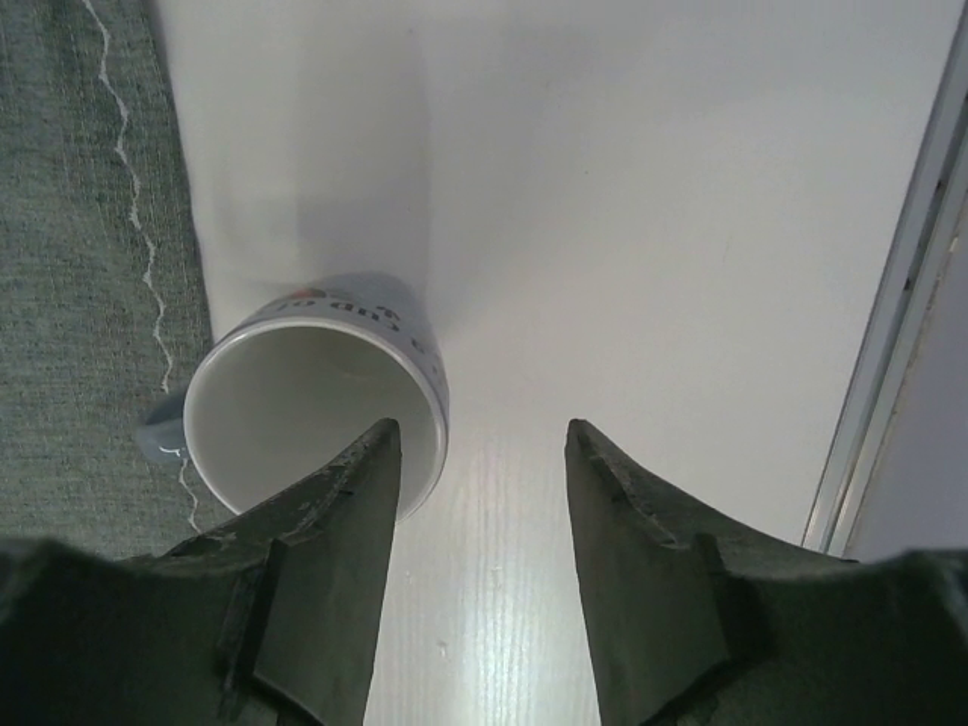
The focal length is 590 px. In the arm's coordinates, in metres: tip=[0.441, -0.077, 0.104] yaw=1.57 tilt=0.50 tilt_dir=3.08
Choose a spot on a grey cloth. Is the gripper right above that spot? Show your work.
Grey cloth: at (82, 356)
Going straight down, the gripper lands at: (475, 315)
Error right in the image ≈ -0.157 m
Error up in the image ≈ -0.014 m
Image right, in the arm's axes = (cos(yaw), sin(yaw)) = (cos(1.57), sin(1.57)) = (0.001, 1.000)
Image up, in the arm's axes = (-sin(yaw), cos(yaw)) = (-1.000, 0.001)
Move = error right × image right + error up × image up = -0.157 × (0.001, 1.000) + (-0.014) × (-1.000, 0.001) = (0.014, -0.157) m
Target = tip + move = (0.441, -0.077) + (0.014, -0.157) = (0.455, -0.234) m
Length of the move = √(0.014² + (-0.157)²) = 0.158 m
Lined up (within 0.02 m)? 0.158 ≥ 0.02, so no
